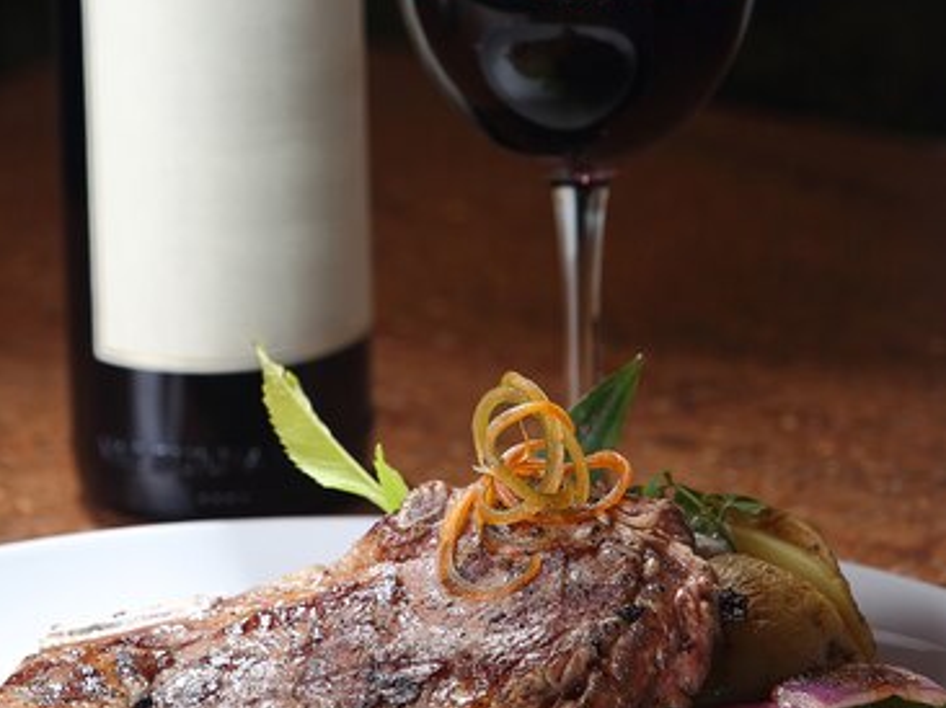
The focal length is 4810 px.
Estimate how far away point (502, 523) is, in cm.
100.0
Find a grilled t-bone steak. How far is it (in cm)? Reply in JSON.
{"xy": [355, 691], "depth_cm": 97.9}
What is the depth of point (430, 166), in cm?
155.0
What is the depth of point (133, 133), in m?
1.19
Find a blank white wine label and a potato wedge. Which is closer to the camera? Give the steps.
Blank white wine label: pixel (223, 120), depth: about 118.7 cm
Potato wedge: pixel (771, 629), depth: about 101.3 cm
Depths: 101.3 < 118.7
Closer to the camera: potato wedge
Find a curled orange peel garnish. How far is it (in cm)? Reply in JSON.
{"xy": [525, 484], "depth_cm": 100.5}
